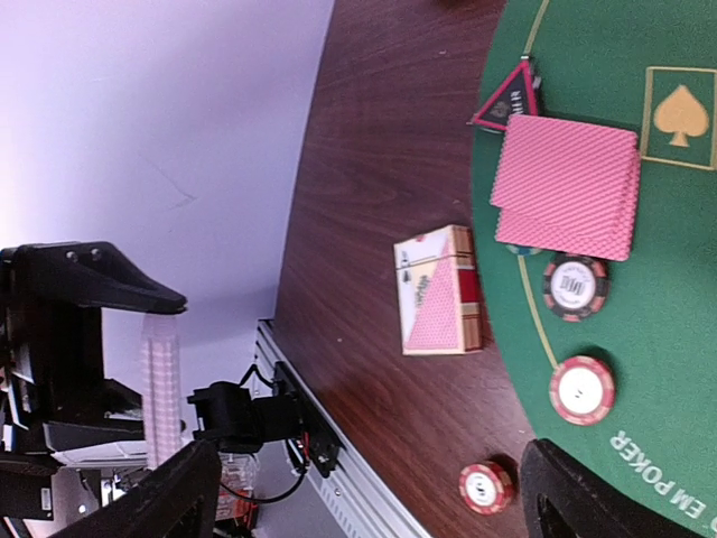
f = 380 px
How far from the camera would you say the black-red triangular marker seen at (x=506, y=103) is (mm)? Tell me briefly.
Estimated at 229 mm.

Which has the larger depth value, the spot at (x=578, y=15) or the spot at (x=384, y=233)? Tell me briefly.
Looks like the spot at (x=384, y=233).

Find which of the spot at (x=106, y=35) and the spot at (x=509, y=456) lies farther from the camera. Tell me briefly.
the spot at (x=106, y=35)

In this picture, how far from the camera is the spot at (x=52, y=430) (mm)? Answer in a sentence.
It's about 138 mm away.

